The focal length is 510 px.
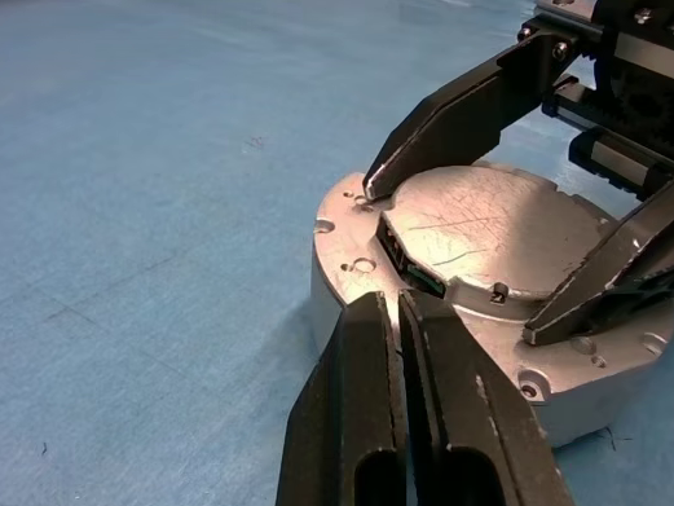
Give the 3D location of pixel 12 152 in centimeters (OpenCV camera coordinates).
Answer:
(-13.2, -4.1, 20.6)

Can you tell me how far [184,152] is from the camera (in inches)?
8.40

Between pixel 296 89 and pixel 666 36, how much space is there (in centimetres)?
18.3

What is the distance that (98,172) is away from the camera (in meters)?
0.197

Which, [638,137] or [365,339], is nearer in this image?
[365,339]

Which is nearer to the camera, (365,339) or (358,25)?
(365,339)

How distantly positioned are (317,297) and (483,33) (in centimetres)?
35.1

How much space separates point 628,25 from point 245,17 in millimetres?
305

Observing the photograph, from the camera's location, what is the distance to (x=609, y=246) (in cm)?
10.2

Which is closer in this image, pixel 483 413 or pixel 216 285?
pixel 483 413

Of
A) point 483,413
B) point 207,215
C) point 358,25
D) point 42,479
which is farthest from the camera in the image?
point 358,25

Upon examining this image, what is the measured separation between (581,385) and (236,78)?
239 millimetres

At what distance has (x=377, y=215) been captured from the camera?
0.446 ft

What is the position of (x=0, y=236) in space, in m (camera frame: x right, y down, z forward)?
(-0.110, -0.005, 0.166)

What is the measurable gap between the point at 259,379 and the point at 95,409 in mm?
39

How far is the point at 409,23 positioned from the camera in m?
0.397

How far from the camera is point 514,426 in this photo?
64 millimetres

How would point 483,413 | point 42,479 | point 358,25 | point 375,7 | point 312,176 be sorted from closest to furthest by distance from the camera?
point 483,413, point 42,479, point 312,176, point 358,25, point 375,7

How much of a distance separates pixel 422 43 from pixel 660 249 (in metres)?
0.295

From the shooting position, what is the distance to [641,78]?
5.31 inches

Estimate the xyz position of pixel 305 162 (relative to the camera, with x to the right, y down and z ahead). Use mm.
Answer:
(-13, -38, 213)

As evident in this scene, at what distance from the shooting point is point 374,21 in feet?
1.281

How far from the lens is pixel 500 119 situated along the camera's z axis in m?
0.154
